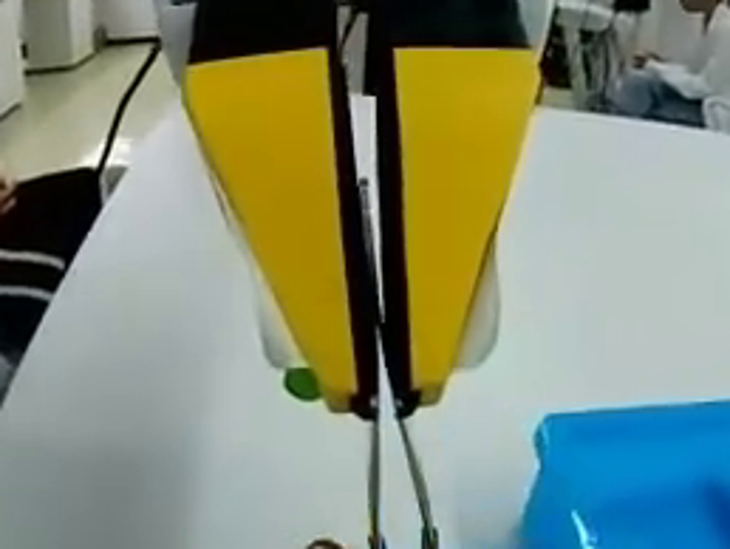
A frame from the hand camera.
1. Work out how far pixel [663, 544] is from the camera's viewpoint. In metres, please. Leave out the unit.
0.210
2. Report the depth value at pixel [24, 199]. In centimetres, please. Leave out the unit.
81.0
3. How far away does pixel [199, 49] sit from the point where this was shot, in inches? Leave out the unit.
3.6
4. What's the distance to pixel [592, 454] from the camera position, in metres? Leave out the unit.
0.211
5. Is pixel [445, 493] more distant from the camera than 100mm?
yes
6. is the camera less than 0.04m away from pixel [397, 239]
no
